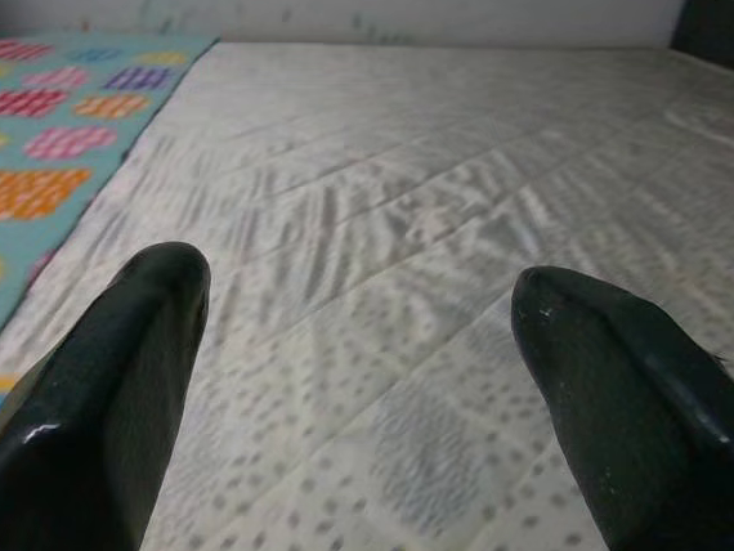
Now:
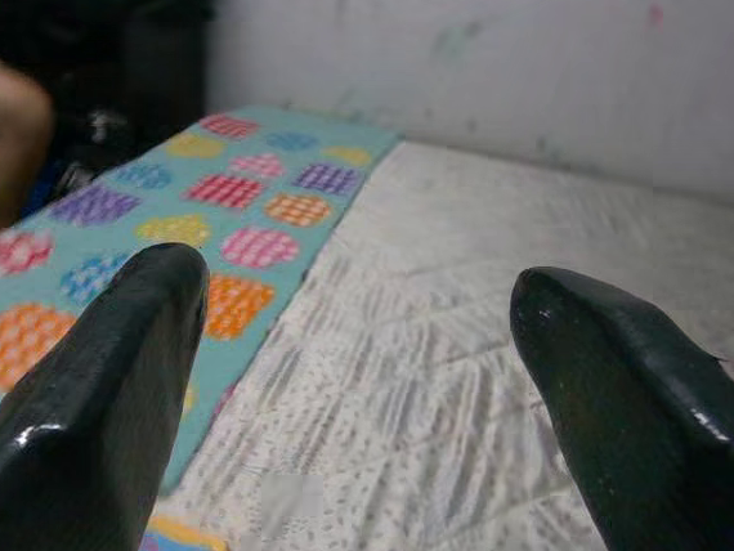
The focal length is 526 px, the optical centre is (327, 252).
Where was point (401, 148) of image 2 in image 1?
[218, 48]
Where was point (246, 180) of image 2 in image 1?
[45, 92]
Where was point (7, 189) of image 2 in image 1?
out of view
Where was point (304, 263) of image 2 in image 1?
[124, 146]
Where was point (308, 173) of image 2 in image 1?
[119, 76]
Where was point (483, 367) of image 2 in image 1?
[326, 186]
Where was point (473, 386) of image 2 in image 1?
[318, 200]
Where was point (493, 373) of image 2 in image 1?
[336, 188]
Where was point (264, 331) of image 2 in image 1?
[83, 204]
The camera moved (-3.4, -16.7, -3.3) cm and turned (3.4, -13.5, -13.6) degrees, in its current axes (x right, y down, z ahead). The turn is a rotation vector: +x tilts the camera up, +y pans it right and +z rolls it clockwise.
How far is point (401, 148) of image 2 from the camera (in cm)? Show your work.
In image 1: (218, 48)
Lens distortion: small
Corrected for the turn = (218, 48) rotated by (-3.4, 13.5, 13.6) degrees = (389, 80)
Shift in y = 80 - 148 = -68 px
Pixels from centre = 80 - 252 = -172 px
Depth = (focal length * move down - pixels from centre * move ahead) / shift = (526 * (-16.7) - (-172) * (-3.3)) / (-68) = (-8784.2 - 567.6) / (-68) = -9351.8 / (-68) = 137.5 cm
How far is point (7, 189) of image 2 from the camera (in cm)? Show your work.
In image 1: out of view, so can't triangulate
Estimated depth ≈ 108.3 cm
